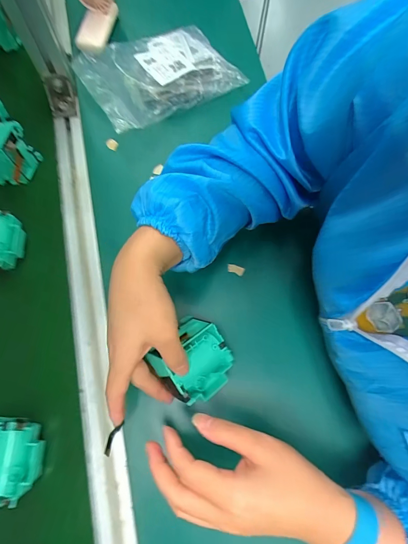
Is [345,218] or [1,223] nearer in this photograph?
[345,218]

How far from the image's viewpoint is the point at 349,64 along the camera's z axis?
0.261 metres

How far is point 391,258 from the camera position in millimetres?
235

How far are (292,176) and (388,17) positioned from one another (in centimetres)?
13.7

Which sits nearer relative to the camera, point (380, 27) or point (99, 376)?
point (380, 27)

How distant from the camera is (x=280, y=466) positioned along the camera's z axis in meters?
0.253

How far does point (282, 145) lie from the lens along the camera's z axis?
1.007ft

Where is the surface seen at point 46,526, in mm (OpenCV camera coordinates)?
(-171, 277, 346)

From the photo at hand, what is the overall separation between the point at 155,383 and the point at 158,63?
0.428 meters

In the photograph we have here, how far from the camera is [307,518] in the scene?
0.793ft

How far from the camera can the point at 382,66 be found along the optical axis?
228mm

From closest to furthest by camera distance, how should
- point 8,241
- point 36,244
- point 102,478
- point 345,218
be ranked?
1. point 345,218
2. point 102,478
3. point 8,241
4. point 36,244

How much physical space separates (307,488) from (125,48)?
55.9 cm

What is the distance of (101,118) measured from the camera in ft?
1.466

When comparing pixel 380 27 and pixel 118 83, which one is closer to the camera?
pixel 380 27

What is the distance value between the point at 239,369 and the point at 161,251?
225mm

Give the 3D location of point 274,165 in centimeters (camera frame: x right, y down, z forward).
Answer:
(7.0, -10.5, 31.4)

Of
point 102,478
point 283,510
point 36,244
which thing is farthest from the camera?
point 36,244

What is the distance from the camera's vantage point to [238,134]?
0.316m

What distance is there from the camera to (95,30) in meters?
0.486

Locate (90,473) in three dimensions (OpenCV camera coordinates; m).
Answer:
(-0.125, 0.223, 0.351)

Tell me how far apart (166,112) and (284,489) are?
0.462 m

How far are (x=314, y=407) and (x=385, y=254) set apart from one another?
0.801 feet
